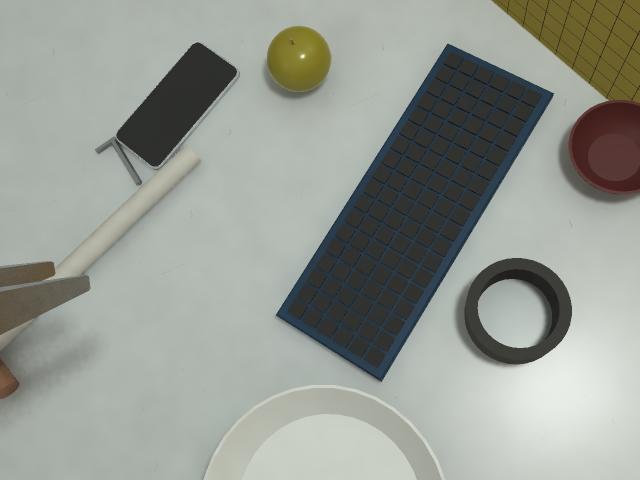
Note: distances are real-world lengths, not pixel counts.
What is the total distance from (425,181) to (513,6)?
0.45m

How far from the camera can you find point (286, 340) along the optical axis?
77.2 cm

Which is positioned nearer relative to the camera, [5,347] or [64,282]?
[64,282]

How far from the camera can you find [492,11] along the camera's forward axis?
0.83m

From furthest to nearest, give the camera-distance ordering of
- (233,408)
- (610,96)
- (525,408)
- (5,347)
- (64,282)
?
1. (610,96)
2. (5,347)
3. (233,408)
4. (525,408)
5. (64,282)

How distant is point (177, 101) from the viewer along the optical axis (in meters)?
0.86

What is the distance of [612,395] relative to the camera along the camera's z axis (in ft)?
2.32

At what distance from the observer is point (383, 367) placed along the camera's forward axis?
2.410 ft

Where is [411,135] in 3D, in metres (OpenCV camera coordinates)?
(0.099, -0.113, 0.789)

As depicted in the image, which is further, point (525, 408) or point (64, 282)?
point (525, 408)

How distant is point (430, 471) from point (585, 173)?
1.114ft

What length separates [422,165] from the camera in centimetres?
78.1

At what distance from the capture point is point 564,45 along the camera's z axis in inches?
40.72

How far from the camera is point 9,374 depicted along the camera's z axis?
2.607 feet

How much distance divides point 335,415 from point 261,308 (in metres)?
0.14

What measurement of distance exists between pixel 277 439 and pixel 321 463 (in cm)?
5.1

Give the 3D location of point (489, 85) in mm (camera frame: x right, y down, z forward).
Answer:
(185, -168, 792)
